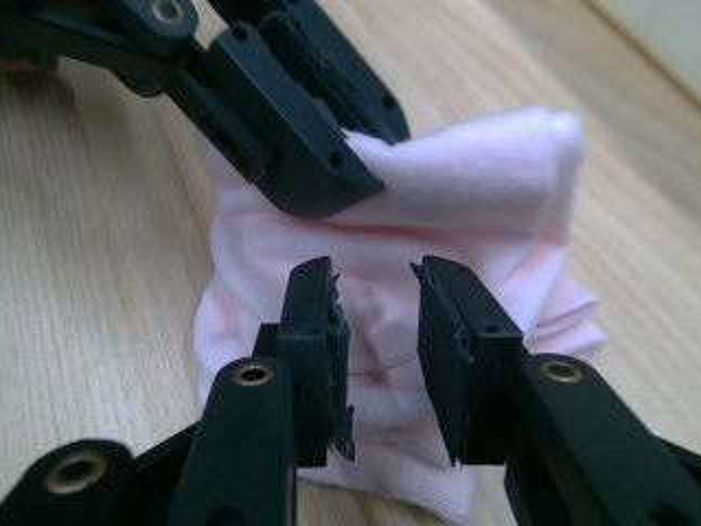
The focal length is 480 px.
[INFO] the cloth near (485, 187) camera distance: 82 millimetres
[INFO] sensor-to-point (16, 358) distance: 118 millimetres
[INFO] point (112, 415)-point (307, 115) closer to camera: point (307, 115)
[INFO] point (616, 288) depth: 139 millimetres
[INFO] true distance the cloth near (485, 187) to point (307, 115): 33 millimetres
[INFO] point (485, 264) vs point (318, 334) depth delta: 36 millimetres
